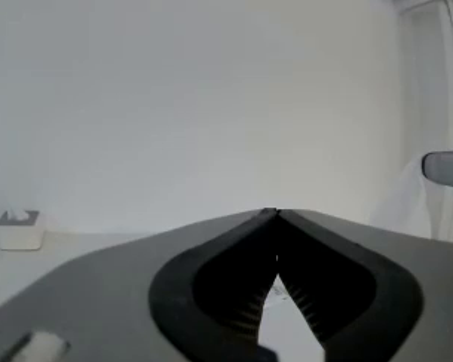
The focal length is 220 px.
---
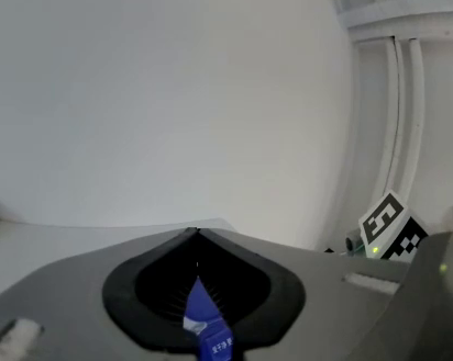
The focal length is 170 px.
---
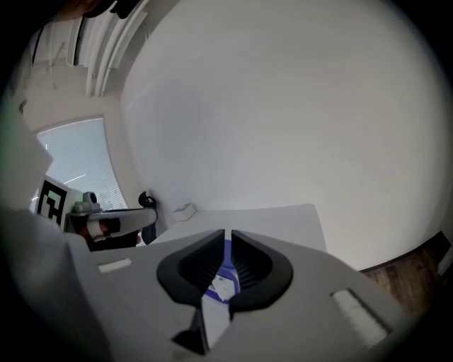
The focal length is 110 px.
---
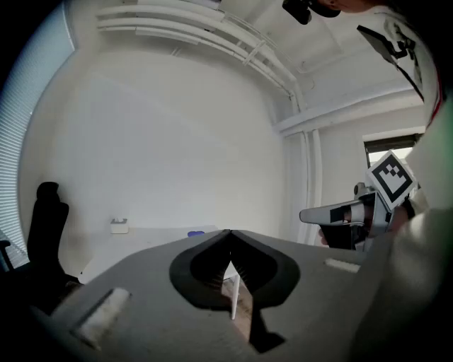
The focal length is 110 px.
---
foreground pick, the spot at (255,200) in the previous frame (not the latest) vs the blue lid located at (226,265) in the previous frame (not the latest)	the blue lid located at (226,265) in the previous frame (not the latest)
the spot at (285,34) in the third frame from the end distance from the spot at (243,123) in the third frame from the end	0.448 m
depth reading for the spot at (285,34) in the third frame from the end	0.526 m
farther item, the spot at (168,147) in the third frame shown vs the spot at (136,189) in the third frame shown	the spot at (136,189) in the third frame shown
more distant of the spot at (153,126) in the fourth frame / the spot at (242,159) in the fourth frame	the spot at (242,159) in the fourth frame
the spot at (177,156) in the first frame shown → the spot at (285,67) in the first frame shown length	0.534 m
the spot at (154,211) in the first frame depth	0.762 m
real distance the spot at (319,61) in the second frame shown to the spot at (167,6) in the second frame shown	0.798 m
